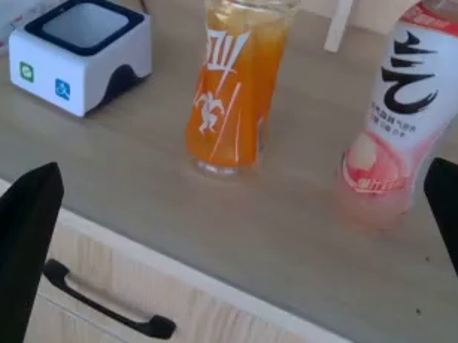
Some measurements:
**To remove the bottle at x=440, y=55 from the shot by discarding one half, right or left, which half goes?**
Right

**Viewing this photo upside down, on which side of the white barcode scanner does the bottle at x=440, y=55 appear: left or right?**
Left

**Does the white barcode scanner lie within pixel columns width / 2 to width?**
No

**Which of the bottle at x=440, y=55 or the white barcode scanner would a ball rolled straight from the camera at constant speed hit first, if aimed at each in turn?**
The bottle

